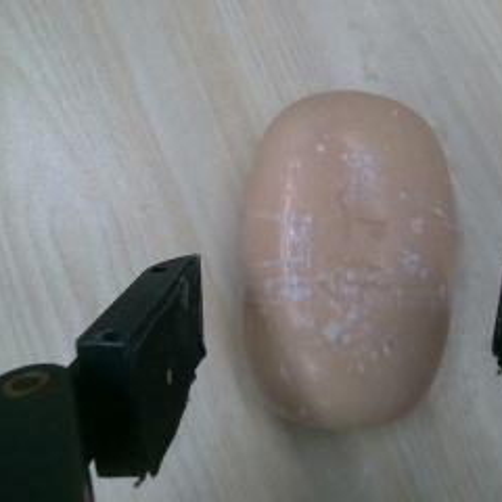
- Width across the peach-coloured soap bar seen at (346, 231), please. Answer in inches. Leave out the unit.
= 2.2
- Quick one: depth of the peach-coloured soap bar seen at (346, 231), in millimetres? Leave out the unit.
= 116
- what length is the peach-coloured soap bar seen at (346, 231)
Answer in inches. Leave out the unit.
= 3.6
